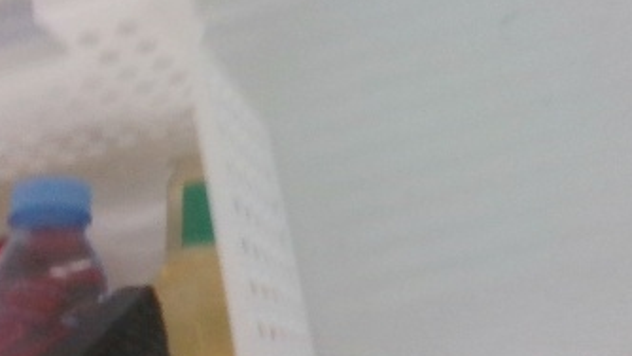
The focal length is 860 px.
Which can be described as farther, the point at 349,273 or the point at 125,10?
the point at 349,273

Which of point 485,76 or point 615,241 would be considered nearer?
point 615,241

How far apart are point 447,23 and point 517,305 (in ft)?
0.482

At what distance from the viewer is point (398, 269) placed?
1.358 ft

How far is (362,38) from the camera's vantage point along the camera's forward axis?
1.462ft

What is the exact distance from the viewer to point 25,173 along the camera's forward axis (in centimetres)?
44.2

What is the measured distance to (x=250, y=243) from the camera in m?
0.334

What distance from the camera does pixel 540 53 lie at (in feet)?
1.375

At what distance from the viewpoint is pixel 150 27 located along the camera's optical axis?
33.8 centimetres

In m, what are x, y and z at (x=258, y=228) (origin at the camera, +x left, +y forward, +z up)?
(0.023, 0.358, -0.020)

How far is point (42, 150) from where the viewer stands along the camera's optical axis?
42.5 cm

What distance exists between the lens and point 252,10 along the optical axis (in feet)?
1.526

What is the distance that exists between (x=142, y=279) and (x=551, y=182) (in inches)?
7.97

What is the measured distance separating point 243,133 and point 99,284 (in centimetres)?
9.0

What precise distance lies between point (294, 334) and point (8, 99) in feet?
0.509

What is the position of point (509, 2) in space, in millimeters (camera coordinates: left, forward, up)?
(-99, 429, 90)

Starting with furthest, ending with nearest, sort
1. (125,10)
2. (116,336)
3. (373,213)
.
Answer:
1. (373,213)
2. (125,10)
3. (116,336)

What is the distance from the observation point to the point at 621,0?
415mm

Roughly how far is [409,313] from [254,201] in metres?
0.099

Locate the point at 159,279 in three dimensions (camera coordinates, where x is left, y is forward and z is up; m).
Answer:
(0.065, 0.378, -0.042)

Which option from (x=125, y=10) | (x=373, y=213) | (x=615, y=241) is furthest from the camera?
(x=373, y=213)

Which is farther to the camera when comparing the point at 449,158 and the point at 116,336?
the point at 449,158

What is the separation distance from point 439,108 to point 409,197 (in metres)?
0.048
